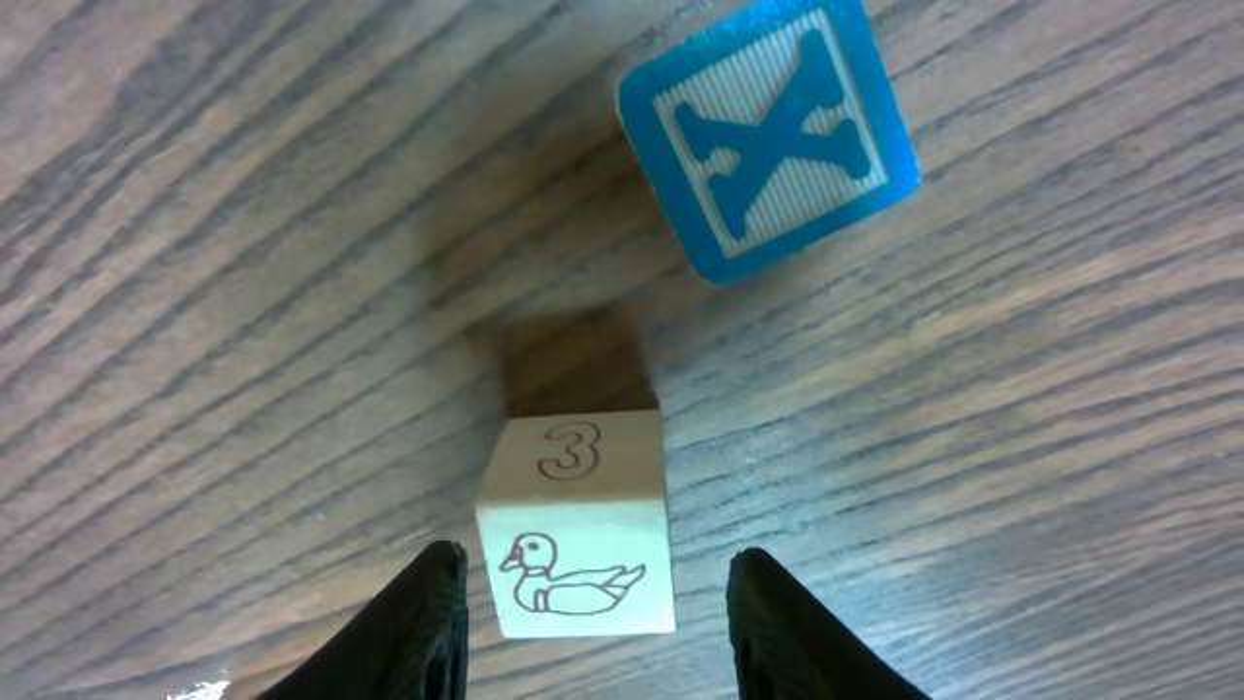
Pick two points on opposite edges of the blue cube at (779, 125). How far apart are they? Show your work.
Physical size ≈ 3.0 cm
Opposite edges: (655, 187), (885, 74)
Apparent size = √((885 − 655)² + (187 − 74)²) = 256 px
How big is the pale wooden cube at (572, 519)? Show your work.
Physical size ≈ 3.8 cm
Opposite edges: (566, 417), (580, 634)
Apparent size = √((580 − 566)² + (634 − 417)²) = 217 px
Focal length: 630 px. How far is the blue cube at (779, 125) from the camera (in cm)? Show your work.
Depth = focal length × physical size / apparent size = 630 × 3.0 / 256 = 7.4 cm
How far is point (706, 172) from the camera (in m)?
0.079
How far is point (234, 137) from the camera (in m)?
0.108
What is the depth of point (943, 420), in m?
0.123
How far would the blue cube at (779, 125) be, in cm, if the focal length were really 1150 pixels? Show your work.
Depth = focal length × physical size / apparent size = 1150 × 3.0 / 256 = 13.5 cm
